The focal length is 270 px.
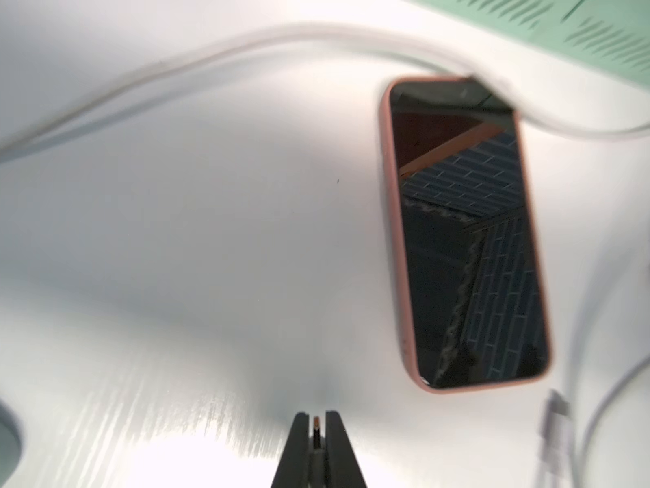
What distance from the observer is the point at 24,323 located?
109 millimetres

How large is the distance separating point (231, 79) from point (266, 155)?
0.134 ft

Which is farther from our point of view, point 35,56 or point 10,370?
point 35,56

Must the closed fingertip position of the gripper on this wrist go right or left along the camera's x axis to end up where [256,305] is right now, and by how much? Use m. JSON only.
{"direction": "left", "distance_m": 0.029}

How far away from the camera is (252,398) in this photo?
11.8 centimetres

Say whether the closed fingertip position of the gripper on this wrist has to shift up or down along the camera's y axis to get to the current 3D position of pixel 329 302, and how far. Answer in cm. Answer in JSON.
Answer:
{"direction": "up", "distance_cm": 2.9}

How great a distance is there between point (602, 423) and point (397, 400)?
0.112m

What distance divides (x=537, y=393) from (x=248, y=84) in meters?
0.207

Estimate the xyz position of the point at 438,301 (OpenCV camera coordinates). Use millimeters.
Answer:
(55, 27, 132)

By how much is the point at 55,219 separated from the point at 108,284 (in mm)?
36

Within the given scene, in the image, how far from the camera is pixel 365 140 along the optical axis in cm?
14.5

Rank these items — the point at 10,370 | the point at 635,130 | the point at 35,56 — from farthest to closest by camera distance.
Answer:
the point at 635,130 → the point at 35,56 → the point at 10,370

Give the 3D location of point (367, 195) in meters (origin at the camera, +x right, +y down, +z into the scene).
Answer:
(0.021, -0.022, 0.141)

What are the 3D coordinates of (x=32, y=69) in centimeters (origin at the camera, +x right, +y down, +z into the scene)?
(-13.5, -7.6, 12.7)

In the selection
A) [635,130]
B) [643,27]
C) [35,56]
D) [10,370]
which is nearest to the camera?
[10,370]

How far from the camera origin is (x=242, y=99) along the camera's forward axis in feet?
0.458

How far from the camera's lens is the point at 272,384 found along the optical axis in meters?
0.120

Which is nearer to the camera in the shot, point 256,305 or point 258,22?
point 256,305

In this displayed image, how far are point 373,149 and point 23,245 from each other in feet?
0.539

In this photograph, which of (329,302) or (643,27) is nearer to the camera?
(329,302)

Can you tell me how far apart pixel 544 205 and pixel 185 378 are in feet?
0.665

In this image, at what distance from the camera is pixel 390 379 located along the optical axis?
0.421ft

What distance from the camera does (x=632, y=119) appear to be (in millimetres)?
178

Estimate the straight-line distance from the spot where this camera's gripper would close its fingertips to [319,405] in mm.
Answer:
33

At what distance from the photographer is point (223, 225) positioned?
128 millimetres

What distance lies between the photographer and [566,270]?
0.498 feet

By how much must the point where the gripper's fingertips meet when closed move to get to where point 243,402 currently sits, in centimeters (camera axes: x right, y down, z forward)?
(-3.4, 1.0, 2.5)
